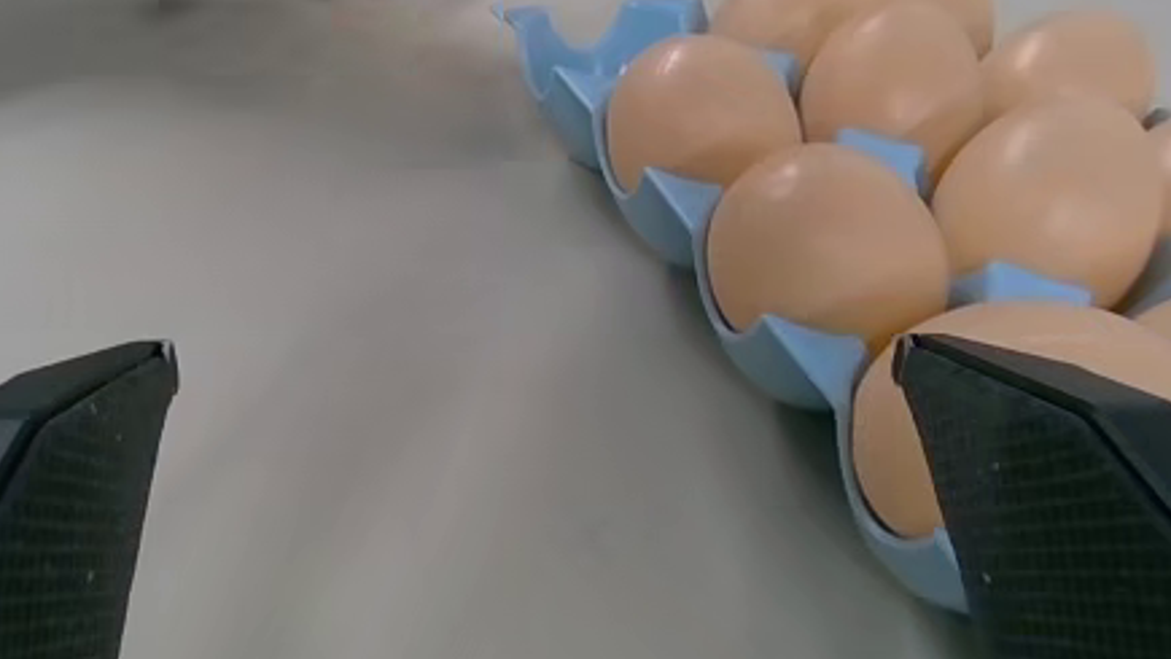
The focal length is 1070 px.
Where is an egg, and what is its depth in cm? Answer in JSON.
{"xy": [822, 243], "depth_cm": 18.5}
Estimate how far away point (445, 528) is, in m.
0.183
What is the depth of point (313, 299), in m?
0.227
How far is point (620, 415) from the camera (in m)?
0.210
